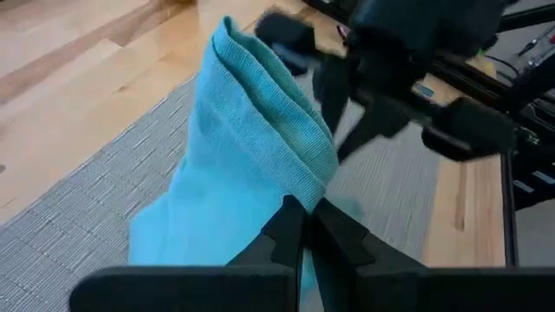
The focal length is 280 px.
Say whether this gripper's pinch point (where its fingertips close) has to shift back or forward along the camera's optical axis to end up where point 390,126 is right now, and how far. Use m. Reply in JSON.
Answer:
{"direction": "forward", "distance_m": 0.094}

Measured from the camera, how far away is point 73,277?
229 millimetres

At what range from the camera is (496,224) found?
398 millimetres

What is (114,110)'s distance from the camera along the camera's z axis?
0.318 meters

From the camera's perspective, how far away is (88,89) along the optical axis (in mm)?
322

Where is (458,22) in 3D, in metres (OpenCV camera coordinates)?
(0.104, -0.079, 0.162)

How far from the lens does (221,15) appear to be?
0.464 metres

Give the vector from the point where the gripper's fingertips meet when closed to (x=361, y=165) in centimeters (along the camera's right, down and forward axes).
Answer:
(10.0, -1.0, 27.2)

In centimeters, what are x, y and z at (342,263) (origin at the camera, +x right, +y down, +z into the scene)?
(1.4, 2.4, 6.4)

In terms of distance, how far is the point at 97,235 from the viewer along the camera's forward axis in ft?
0.819

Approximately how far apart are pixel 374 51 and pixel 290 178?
14.2 cm

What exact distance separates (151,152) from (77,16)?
240 millimetres

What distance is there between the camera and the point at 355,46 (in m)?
0.204

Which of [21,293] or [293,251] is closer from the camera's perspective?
[293,251]

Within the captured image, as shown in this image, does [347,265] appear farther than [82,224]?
No

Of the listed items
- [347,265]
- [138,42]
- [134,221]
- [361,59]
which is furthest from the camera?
[138,42]

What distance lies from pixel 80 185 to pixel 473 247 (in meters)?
0.465

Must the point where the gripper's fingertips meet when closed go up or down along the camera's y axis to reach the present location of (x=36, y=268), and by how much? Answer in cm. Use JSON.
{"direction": "down", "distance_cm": 7.0}

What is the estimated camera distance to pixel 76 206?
257 millimetres

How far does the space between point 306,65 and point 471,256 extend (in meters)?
0.328

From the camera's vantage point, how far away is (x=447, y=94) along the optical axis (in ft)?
1.771

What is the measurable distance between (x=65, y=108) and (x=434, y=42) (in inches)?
13.89

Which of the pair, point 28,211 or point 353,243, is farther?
point 28,211

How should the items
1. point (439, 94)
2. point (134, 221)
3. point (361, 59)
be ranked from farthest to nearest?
1. point (439, 94)
2. point (134, 221)
3. point (361, 59)

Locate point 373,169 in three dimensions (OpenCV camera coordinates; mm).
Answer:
(128, 14, 384)

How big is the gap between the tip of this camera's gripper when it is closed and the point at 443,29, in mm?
138

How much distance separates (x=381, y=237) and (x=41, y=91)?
0.420 meters
